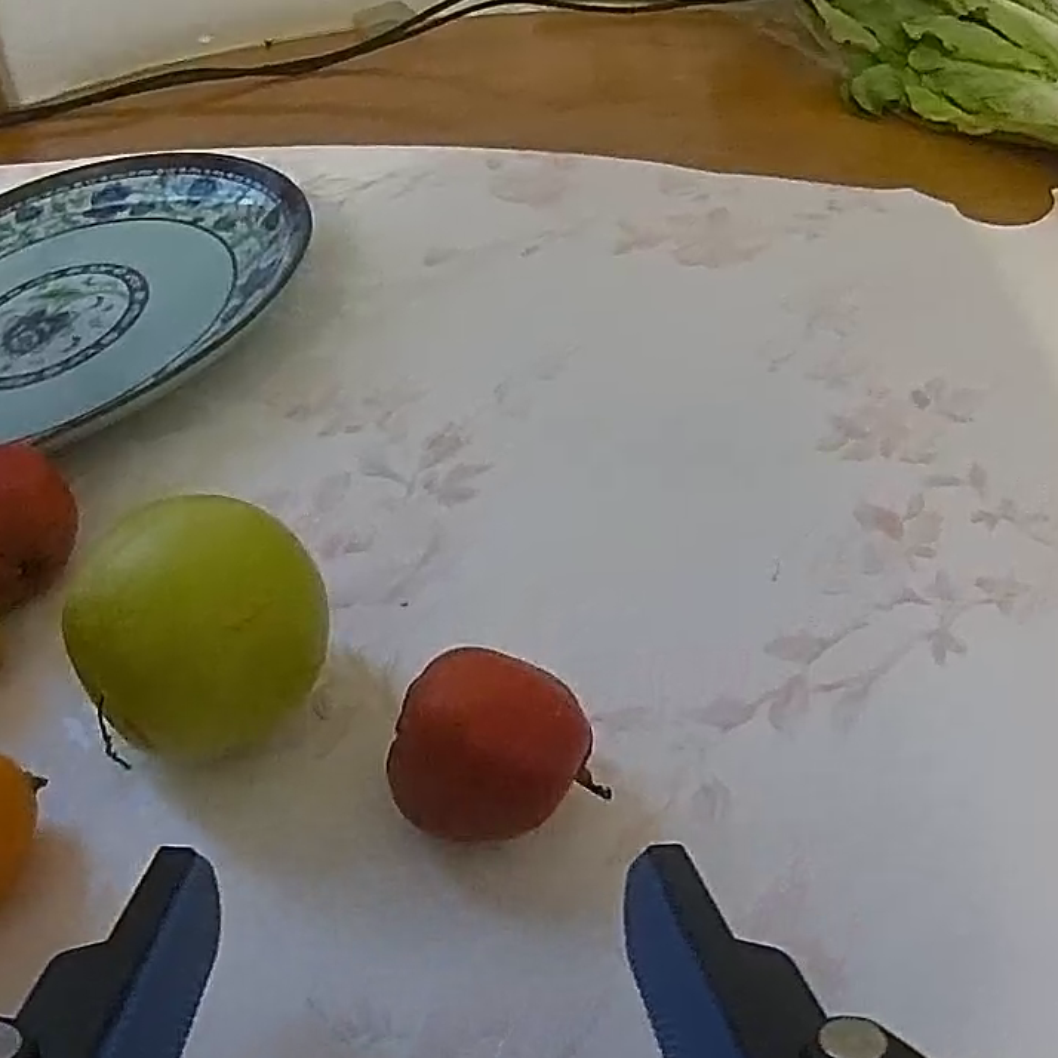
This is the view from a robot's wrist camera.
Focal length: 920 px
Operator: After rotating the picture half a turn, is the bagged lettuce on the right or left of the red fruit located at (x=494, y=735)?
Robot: left
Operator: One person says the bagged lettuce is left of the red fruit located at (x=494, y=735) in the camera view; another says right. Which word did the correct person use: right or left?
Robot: right
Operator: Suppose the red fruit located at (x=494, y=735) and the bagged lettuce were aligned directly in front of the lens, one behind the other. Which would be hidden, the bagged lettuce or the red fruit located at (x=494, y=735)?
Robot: the bagged lettuce
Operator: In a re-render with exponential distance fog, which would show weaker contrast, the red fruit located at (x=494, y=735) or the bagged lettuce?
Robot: the bagged lettuce
